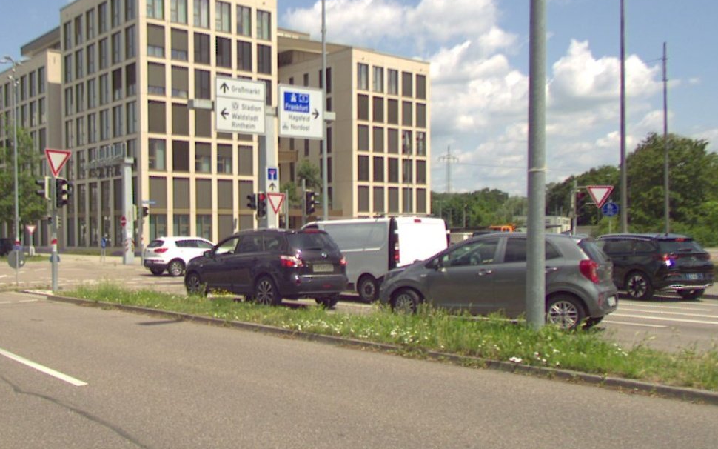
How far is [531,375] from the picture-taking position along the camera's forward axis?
7.53 meters

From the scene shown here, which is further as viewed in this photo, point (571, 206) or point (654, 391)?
point (571, 206)

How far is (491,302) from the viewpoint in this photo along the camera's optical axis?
39.2 feet

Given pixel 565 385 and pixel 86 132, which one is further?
pixel 86 132

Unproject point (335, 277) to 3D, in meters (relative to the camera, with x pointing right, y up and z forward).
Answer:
(-0.49, -1.02, 14.88)

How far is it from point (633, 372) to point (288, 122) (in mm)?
20013

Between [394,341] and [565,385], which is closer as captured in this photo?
[565,385]

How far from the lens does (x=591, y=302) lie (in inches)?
441

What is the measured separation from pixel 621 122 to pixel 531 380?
24.0m

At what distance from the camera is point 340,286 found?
583 inches

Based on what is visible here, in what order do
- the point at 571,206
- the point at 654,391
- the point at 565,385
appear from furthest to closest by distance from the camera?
the point at 571,206 > the point at 565,385 > the point at 654,391

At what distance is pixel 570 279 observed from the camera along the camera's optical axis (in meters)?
11.5

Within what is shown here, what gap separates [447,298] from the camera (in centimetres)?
1228

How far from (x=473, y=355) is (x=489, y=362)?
252 millimetres

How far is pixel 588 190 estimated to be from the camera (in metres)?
28.0

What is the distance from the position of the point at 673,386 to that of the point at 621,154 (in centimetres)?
2420

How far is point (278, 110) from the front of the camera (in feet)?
84.5

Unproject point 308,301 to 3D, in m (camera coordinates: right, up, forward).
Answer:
(-1.02, -1.46, 14.56)

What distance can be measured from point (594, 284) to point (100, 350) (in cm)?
705

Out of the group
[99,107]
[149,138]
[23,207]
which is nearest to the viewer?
[23,207]

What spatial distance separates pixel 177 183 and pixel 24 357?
2466 inches

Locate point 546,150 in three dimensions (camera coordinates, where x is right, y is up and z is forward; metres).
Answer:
(1.96, 0.78, 8.59)

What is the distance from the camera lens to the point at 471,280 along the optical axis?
12088 mm
